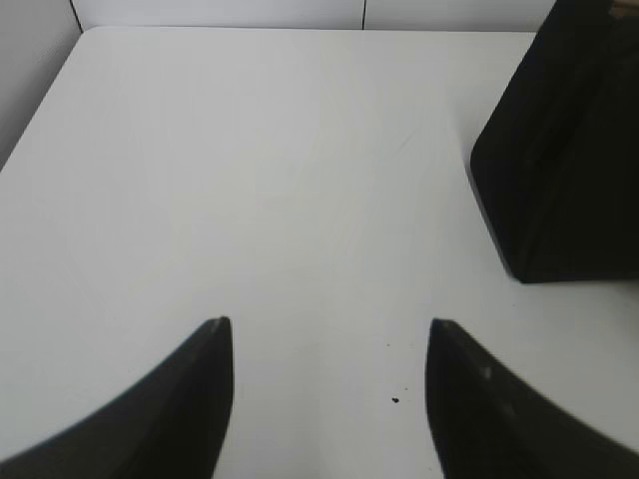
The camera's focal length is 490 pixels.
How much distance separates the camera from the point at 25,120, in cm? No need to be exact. The distance between the lens and the point at 25,120 is 55 centimetres.
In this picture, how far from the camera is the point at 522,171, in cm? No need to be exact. In camera coordinates, the point at 522,171 has a depth of 39 centimetres.
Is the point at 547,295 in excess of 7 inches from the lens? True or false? True.
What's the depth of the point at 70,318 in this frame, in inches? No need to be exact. Measured from the camera, the point at 70,318 is 15 inches away.
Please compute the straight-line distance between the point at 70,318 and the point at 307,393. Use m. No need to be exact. The real-world distance between the point at 70,318 and the point at 307,393 is approximately 0.19 metres.
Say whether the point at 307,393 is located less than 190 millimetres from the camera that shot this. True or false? False.
